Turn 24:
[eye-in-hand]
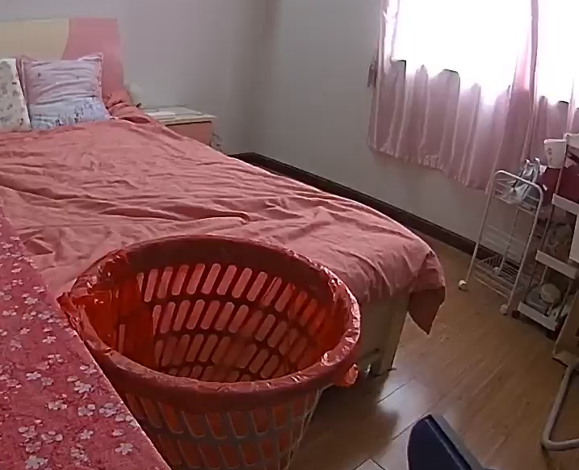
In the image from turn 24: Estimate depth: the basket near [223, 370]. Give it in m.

0.62m

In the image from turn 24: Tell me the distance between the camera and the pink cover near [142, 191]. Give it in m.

1.45m

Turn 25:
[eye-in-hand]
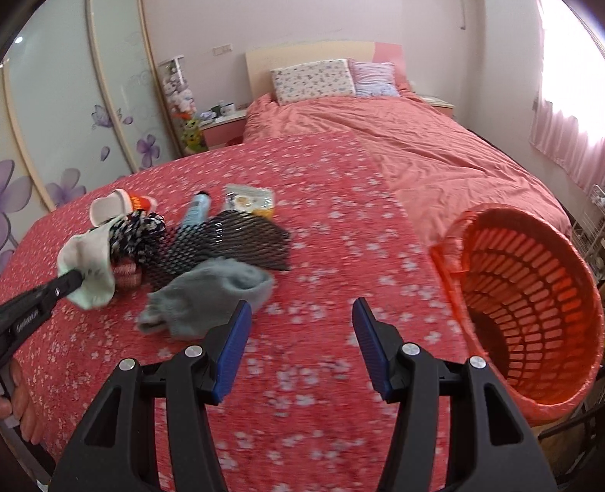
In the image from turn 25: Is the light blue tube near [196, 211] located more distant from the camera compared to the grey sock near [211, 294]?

yes

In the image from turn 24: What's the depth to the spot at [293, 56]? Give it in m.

3.09m

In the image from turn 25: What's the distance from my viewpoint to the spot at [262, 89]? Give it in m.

1.73m

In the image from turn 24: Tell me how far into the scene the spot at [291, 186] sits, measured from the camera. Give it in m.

1.62m

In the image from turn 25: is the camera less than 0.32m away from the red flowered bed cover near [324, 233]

yes

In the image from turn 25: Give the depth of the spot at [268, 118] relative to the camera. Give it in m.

1.37m

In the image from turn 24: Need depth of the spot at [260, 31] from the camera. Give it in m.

3.21m

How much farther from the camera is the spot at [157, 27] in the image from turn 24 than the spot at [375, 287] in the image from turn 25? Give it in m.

2.51m

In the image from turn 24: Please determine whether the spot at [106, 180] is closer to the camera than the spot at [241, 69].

yes

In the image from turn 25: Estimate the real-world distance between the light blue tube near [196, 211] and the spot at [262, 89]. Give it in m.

2.00m

